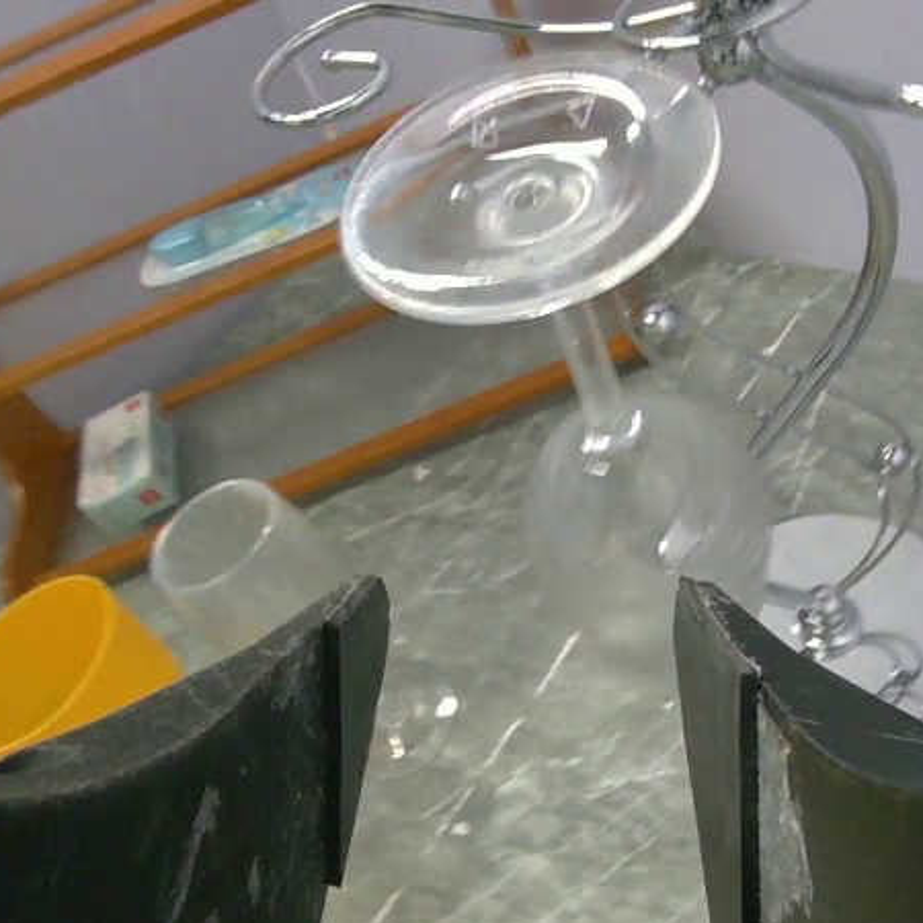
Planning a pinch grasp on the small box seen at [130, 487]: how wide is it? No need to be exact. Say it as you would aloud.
Seven centimetres
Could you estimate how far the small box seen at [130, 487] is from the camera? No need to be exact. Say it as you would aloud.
Sixty-three centimetres
